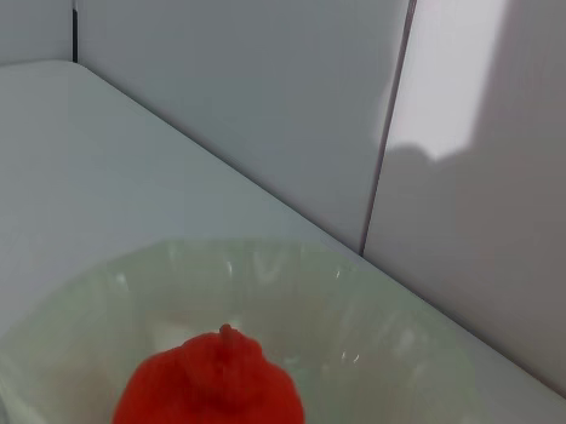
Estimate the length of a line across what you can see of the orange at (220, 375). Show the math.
Actual span ≈ 7.0 cm
Edge pixels: (131, 375), (289, 375)
Span in the image = 289 - 131 = 158 px
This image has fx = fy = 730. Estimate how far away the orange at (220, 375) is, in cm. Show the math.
Distance from the camera = focal length · actual span / span in the image = 730 · 7.0 / 158 = 32.3 cm
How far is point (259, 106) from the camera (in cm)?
57.0
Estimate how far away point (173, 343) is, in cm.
38.2
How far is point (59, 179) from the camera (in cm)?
54.5
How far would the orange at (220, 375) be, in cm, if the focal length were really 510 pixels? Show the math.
Distance from the camera = focal length · actual span / span in the image = 510 · 7.0 / 158 = 22.6 cm
